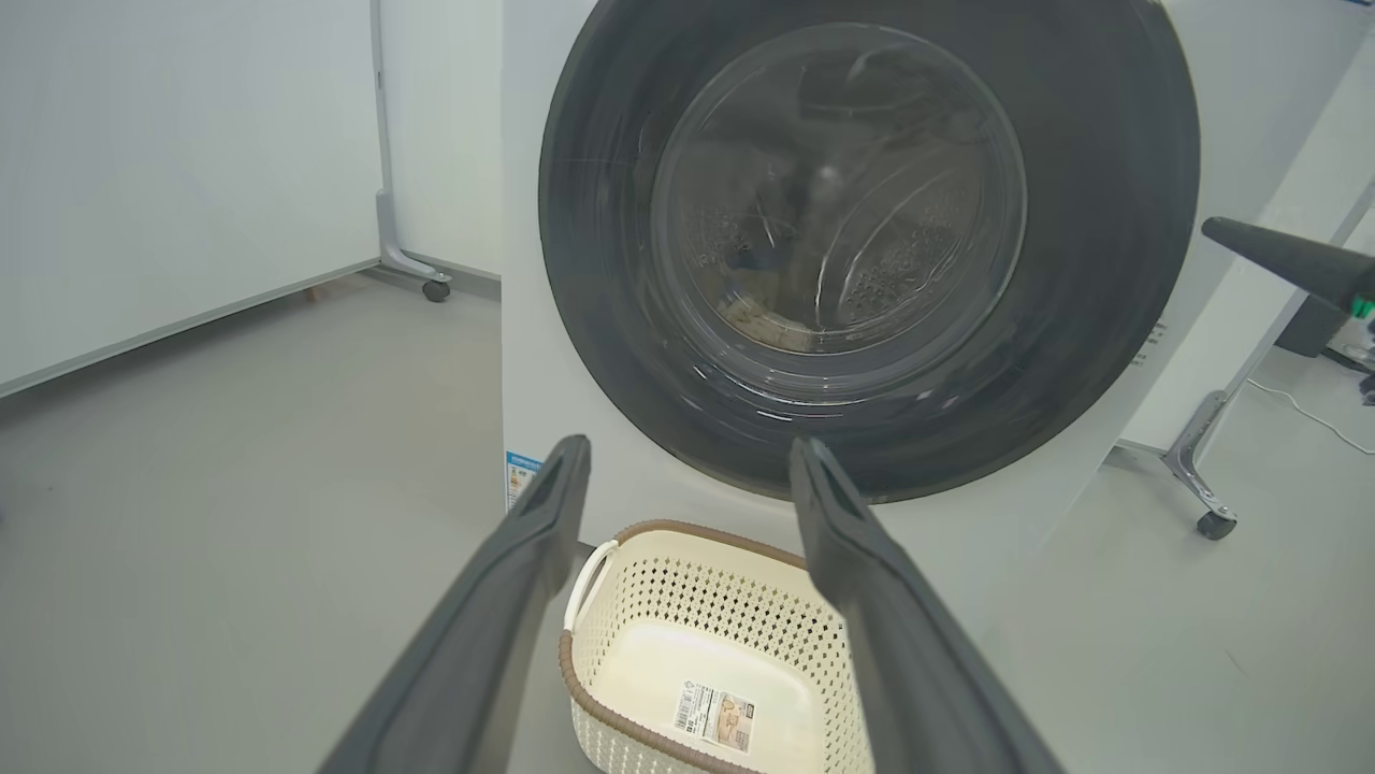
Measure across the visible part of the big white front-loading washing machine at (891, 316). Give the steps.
True size ≈ 59.3 cm
Opposite edges: (503, 316), (1195, 316)
Apparent size = 1195 - 503 = 692 px
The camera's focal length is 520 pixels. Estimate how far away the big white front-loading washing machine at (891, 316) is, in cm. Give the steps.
Distance from the camera = focal length × true size / apparent size = 520 × 59.3 / 692 = 44.6 cm
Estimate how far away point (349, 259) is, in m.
1.32
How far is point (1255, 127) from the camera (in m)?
0.32
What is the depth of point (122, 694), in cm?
46.2
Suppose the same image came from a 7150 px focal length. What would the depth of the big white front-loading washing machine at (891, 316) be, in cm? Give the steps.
Distance from the camera = focal length × true size / apparent size = 7150 × 59.3 / 692 = 612.7 cm
